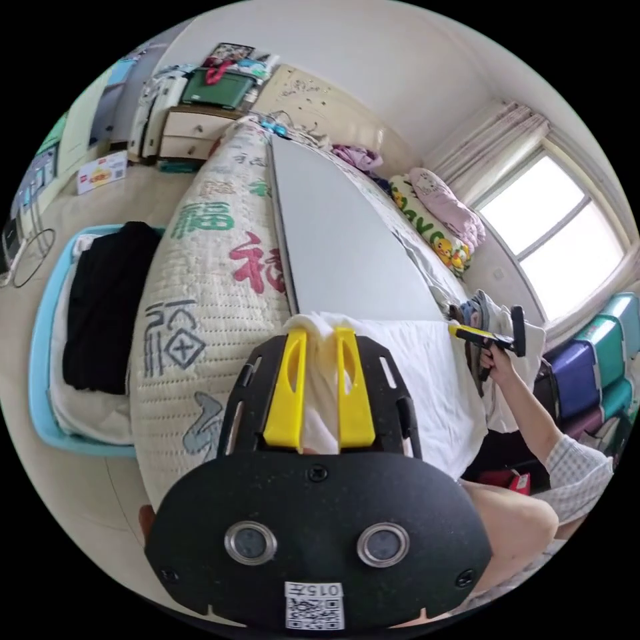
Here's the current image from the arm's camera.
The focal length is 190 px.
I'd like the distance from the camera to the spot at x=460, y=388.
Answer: Approximately 13.4 in
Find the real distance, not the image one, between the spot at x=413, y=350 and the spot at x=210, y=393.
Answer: Approximately 11.3 in
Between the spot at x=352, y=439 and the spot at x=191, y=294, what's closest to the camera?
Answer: The spot at x=352, y=439
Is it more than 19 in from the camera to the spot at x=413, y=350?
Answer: No
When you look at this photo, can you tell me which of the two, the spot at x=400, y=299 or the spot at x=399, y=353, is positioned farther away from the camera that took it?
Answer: The spot at x=400, y=299
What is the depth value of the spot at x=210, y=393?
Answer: Approximately 5.2 in
